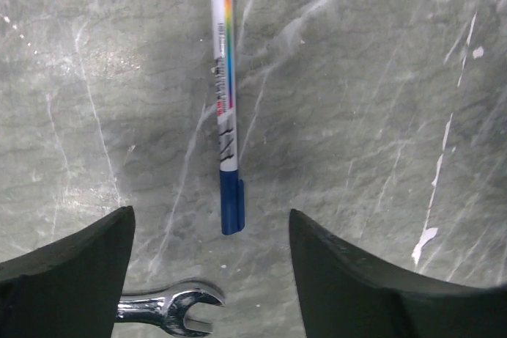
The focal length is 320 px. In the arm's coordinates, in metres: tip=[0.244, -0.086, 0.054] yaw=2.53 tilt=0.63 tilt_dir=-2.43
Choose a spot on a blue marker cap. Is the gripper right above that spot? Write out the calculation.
Blue marker cap: pixel (233, 188)
Going straight down, the gripper lands at: (202, 186)
Gap right in the picture: about 0.019 m
Gap up in the picture: about -0.001 m
Picture right, in the arm's axes = (cos(yaw), sin(yaw)) = (cos(2.53), sin(2.53)) = (-0.819, 0.574)
Picture up, in the arm's axes = (-sin(yaw), cos(yaw)) = (-0.574, -0.819)
Move = gap right * picture right + gap up * picture up = 0.019 * (-0.819, 0.574) + (-0.001) * (-0.574, -0.819) = (-0.015, 0.012) m
Target = tip + move = (0.244, -0.086) + (-0.015, 0.012) = (0.229, -0.074) m
Length of the move = sqrt((-0.015)^2 + 0.012^2) = 0.019 m
Lined up (within 0.02 m)? 0.019 < 0.02, so yes
